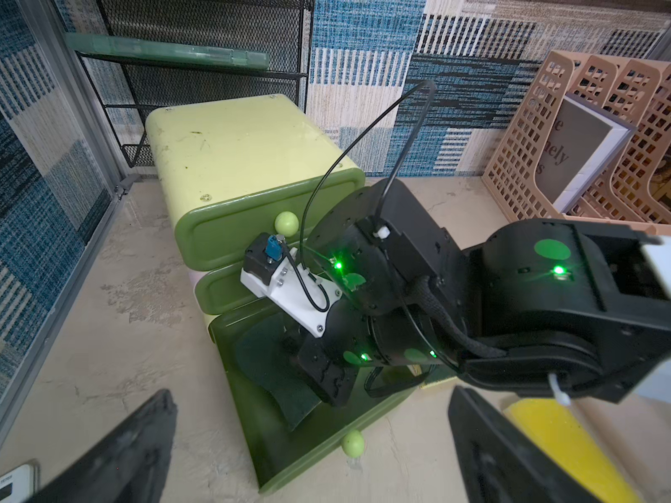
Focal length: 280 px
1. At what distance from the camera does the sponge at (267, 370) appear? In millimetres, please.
about 343 mm
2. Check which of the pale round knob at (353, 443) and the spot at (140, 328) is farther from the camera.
the spot at (140, 328)
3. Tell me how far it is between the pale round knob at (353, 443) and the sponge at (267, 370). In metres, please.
about 0.122 m
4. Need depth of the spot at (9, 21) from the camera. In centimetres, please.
about 35.0 cm
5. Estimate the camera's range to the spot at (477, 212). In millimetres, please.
about 659 mm
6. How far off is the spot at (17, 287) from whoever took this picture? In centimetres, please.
about 36.8 cm
